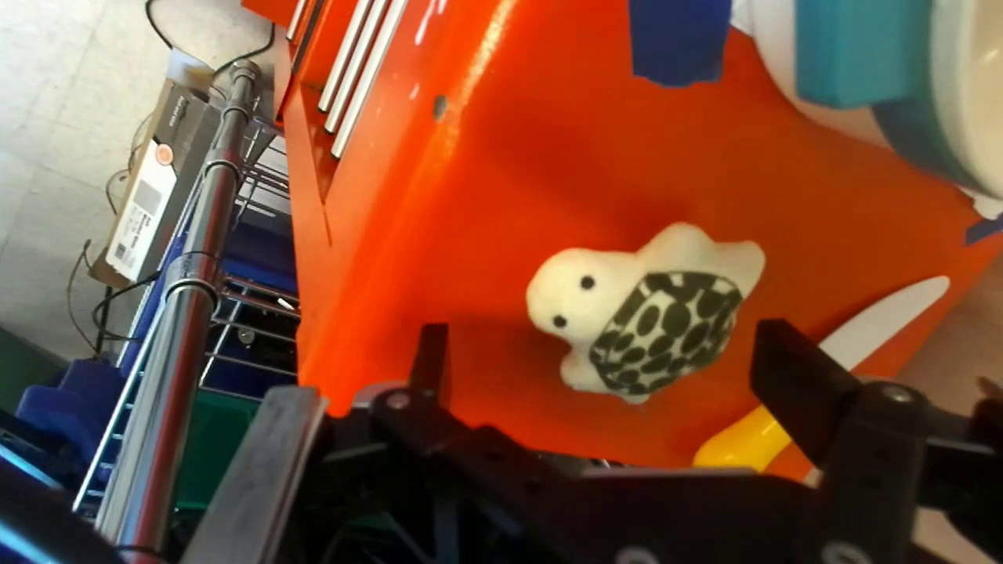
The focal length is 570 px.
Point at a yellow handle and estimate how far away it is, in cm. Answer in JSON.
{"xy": [740, 442], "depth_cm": 23.3}
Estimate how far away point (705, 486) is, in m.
0.094
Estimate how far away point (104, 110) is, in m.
0.992
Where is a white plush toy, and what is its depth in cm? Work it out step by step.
Position in the image: (583, 294)
Edges: (557, 338), (753, 290)
Size in pixels = √((753 − 557)² + (338 − 290)²) = 202 px
True size ≈ 6.6 cm
Distance = focal length × true size / size in pixels = 570 × 6.6 / 202 = 18.6 cm
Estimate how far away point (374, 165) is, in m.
0.173
